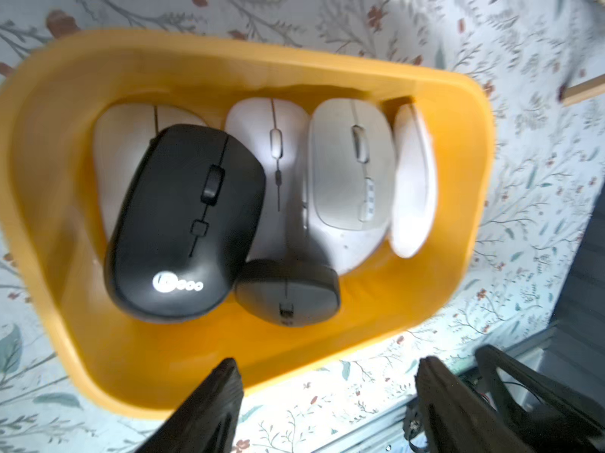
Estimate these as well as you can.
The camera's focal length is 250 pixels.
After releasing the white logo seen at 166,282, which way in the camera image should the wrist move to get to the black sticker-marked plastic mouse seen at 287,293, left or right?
Right.
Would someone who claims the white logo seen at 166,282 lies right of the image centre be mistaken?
Yes.
